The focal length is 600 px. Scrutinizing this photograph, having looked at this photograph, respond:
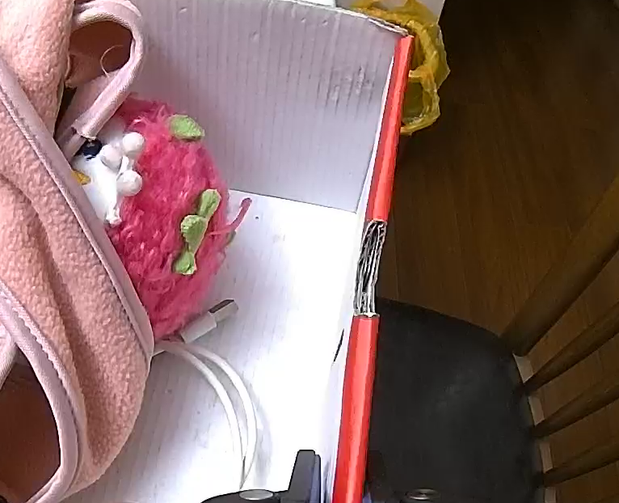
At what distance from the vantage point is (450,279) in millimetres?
1217

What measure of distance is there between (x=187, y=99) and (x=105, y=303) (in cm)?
10.8

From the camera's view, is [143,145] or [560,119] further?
[560,119]

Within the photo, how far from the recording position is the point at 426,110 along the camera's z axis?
1.26 meters

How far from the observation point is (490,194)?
1.37m

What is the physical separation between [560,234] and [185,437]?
128.0cm

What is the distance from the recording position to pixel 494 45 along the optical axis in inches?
69.44

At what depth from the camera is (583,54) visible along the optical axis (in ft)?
6.01

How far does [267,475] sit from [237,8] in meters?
0.17

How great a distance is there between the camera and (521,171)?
1438 millimetres

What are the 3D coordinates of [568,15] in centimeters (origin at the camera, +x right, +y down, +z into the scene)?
(94.2, -90.4, 198.6)

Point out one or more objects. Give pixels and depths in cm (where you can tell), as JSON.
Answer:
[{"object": "white cardboard box", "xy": [263, 65], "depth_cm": 22.6}, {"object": "pink fuzzy plush", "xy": [174, 219], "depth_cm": 18.6}, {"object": "white cable", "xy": [247, 404]}]

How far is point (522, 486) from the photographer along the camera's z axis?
0.56m

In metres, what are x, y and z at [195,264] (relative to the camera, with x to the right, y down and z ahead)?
(-0.037, 0.004, 0.194)

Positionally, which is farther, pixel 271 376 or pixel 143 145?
pixel 271 376

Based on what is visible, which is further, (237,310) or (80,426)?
(237,310)

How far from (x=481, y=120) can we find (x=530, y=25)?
2.106 feet

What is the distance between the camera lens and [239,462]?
215 mm
